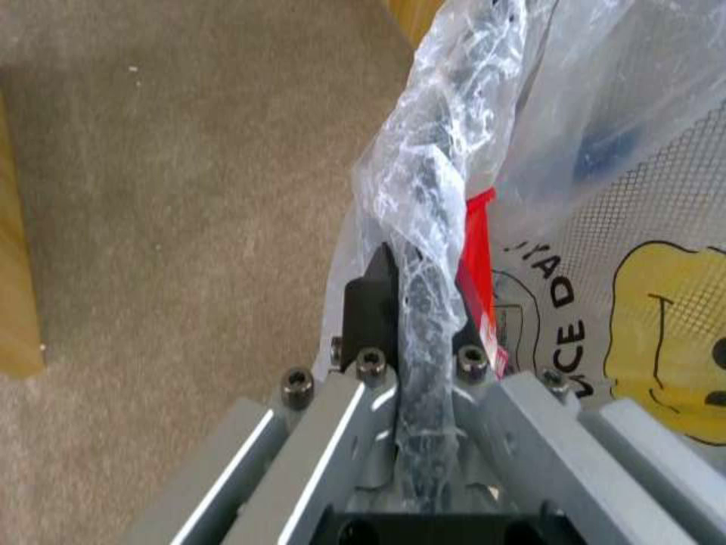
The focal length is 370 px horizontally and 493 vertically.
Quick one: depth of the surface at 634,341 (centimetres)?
23.4cm
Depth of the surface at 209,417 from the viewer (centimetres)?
44.0cm
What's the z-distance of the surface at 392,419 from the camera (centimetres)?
10.2cm
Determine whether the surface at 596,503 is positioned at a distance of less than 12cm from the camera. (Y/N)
Y
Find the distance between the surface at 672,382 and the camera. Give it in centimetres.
21.9cm
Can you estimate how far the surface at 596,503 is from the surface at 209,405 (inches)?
17.8in
